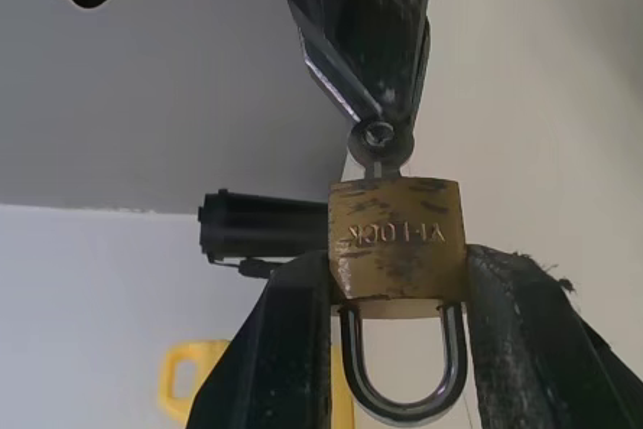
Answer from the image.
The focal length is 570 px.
Operator: I'd like to know the width of the brass padlock. Answer in centimeters. Answer in JSON.
Robot: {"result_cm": 2.0}
Operator: Estimate the distance from the camera to the brass padlock. Answer in centimeters. Answer in JSON.
Robot: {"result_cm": 9.6}
Operator: What would a ruler say the brass padlock is, lengthwise, in centimeters? Answer in JSON.
Robot: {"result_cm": 4.2}
